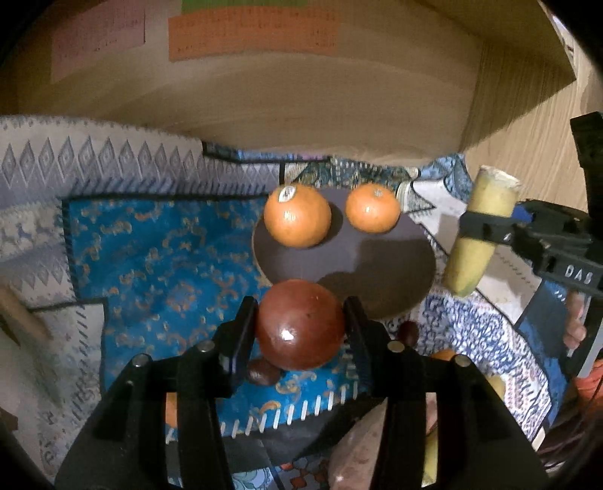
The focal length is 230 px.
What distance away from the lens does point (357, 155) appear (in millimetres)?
345

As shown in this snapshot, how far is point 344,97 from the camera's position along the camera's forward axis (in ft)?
0.890

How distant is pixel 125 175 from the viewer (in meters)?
0.138

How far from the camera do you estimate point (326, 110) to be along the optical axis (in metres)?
0.280

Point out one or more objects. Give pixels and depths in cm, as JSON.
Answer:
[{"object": "round red-brown fruit", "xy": [300, 324], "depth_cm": 9.7}, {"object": "cane", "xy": [470, 262], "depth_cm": 14.0}, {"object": "dark round plate", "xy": [377, 260], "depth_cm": 23.9}, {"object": "wooden cabinet", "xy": [302, 106], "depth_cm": 26.6}]

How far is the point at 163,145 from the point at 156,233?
0.081m

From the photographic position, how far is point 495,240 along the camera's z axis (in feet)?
0.372

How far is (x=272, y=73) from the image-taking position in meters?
0.225

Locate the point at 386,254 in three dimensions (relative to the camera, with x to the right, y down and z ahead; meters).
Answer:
(0.095, 0.012, 0.245)

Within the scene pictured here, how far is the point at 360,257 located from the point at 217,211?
16.4 centimetres

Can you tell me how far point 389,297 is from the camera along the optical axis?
19.9 centimetres

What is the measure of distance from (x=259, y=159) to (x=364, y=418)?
29.6 centimetres

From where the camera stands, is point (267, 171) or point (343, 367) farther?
point (267, 171)

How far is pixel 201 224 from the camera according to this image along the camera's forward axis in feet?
0.740

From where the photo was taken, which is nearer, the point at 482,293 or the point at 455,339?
the point at 455,339

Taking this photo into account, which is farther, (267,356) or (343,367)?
(343,367)

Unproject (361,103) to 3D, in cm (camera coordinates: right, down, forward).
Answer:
(8.8, -20.3, 28.3)

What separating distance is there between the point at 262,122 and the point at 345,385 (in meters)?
0.301
